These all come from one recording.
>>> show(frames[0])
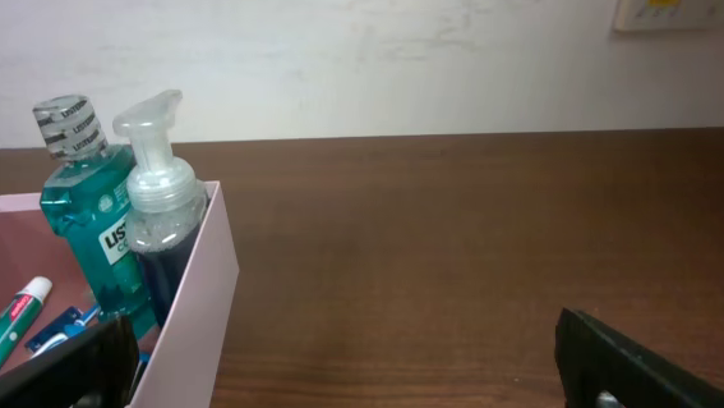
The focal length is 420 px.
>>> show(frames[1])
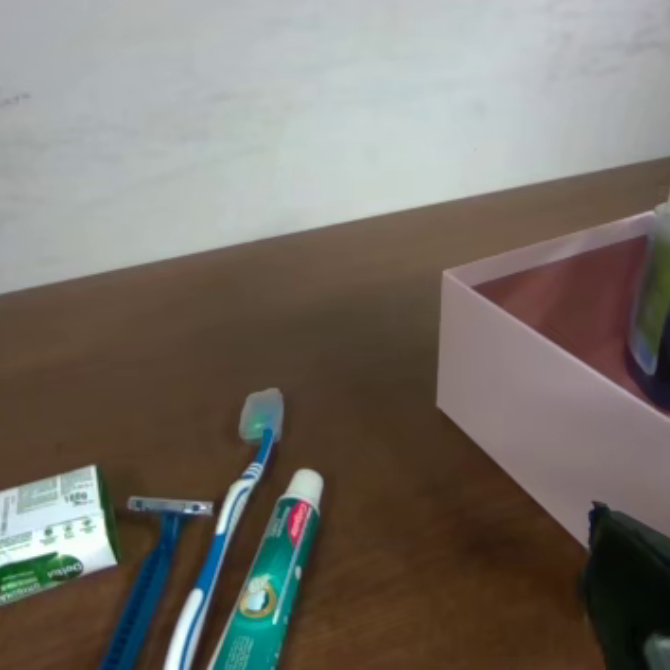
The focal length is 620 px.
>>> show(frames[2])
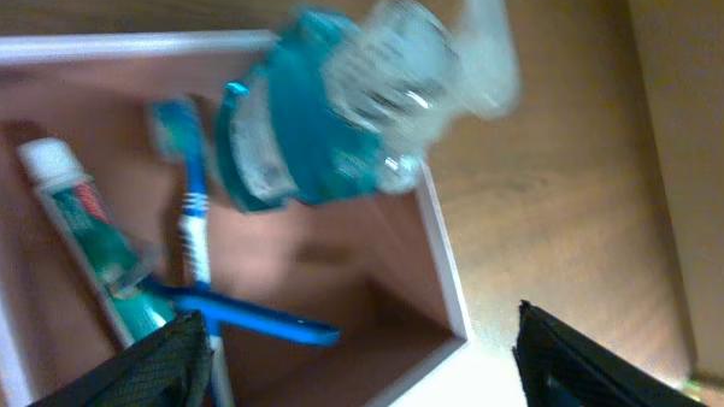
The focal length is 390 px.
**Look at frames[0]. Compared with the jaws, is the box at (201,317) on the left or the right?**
Left!

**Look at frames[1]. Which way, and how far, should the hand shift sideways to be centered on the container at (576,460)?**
Roughly 12.7 centimetres to the right.

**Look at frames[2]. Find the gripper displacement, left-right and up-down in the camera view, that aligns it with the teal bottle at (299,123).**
Roughly 2.5 centimetres to the left and 2.8 centimetres up.

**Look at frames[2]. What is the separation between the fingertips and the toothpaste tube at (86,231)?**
The toothpaste tube at (86,231) is 16.5 centimetres away.

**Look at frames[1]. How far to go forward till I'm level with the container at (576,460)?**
About 14.8 centimetres.

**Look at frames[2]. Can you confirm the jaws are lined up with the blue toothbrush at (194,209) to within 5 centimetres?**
no

